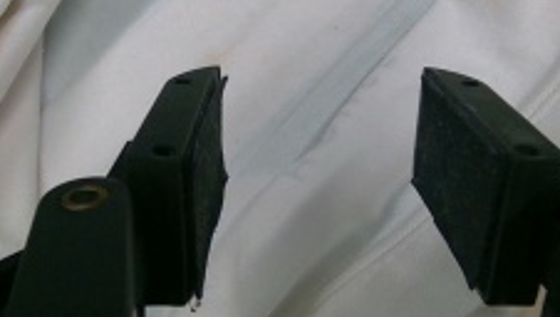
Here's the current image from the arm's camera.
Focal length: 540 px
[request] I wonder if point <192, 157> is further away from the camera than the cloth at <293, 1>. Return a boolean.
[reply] False
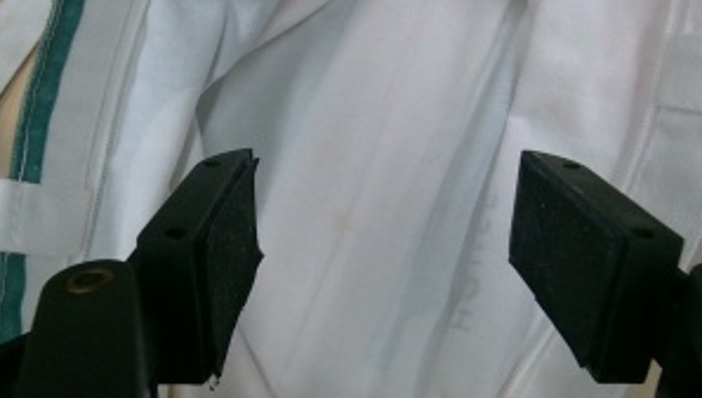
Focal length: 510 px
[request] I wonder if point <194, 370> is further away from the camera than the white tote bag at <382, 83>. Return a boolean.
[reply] False
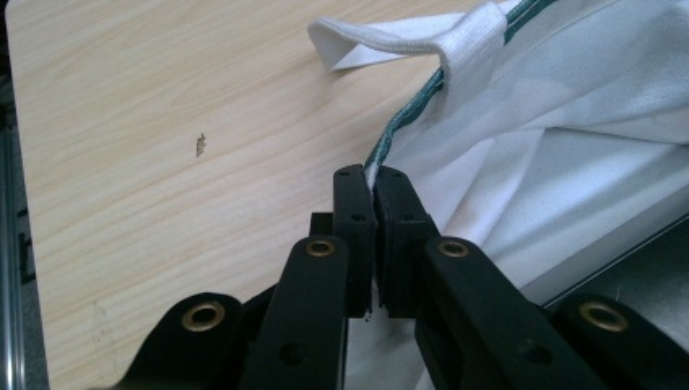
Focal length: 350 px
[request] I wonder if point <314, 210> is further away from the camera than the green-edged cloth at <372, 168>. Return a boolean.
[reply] True
